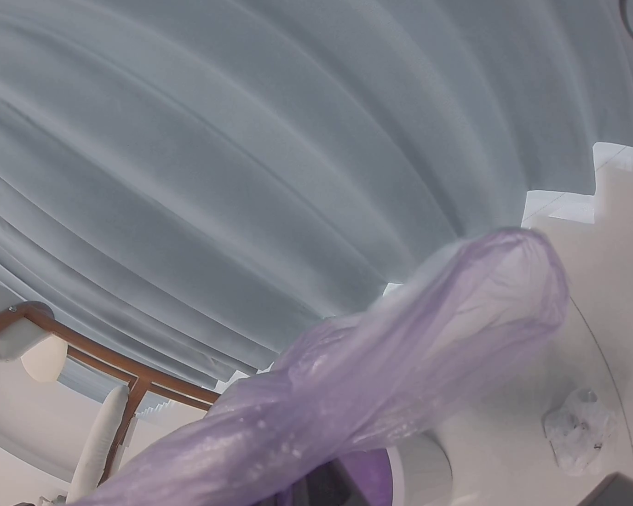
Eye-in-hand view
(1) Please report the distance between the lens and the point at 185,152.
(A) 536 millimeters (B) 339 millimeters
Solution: B
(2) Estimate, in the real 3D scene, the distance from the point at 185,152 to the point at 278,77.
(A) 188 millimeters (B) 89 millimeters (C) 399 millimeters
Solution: A
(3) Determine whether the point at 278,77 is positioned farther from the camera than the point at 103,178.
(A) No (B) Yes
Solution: A
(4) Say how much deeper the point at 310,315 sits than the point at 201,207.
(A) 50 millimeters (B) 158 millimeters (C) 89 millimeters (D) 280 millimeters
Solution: D
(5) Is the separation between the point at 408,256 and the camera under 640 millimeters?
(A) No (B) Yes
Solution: B
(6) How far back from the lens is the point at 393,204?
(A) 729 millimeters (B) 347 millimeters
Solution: B
